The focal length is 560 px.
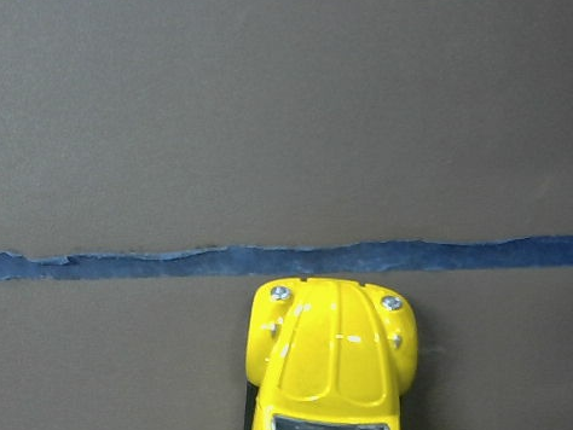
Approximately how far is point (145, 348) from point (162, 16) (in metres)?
0.103

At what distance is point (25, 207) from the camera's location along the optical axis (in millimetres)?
174

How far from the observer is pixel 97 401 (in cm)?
17.3

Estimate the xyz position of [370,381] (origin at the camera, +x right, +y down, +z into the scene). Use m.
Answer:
(0.021, 0.041, 0.138)

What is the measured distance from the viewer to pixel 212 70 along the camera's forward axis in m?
0.175

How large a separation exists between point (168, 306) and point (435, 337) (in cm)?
8.3

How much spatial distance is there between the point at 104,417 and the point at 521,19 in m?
0.179

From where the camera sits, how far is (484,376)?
0.174 meters

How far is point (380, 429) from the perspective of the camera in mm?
132

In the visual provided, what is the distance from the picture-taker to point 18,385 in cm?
17.2

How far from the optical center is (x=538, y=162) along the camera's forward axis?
176 mm

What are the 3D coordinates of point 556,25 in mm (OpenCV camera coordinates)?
(85, -59, 177)

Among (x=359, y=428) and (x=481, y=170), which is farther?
(x=481, y=170)

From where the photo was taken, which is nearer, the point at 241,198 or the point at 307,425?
the point at 307,425

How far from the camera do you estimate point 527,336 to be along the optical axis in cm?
17.5

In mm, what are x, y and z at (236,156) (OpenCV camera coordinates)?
(-16, -18, 175)

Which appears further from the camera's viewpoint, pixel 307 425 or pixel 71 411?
pixel 71 411

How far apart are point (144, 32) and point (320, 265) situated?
91 mm

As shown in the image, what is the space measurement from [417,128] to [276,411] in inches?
3.76

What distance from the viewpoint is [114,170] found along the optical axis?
17.4 cm

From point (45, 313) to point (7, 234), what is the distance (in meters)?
0.027
